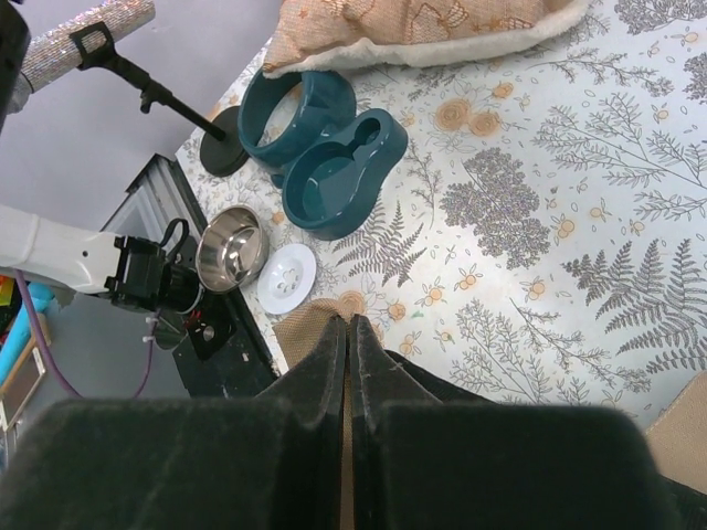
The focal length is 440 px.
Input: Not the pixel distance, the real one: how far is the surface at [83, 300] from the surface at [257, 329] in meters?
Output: about 0.445 m
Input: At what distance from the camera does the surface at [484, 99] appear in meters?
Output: about 0.452 m
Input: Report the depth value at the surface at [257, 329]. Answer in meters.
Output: about 0.541 m
